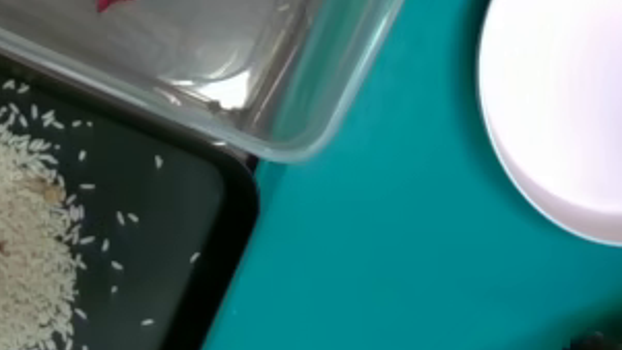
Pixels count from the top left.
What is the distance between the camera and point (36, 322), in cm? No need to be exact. 32
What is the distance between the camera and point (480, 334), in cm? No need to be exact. 39
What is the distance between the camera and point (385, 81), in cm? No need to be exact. 35
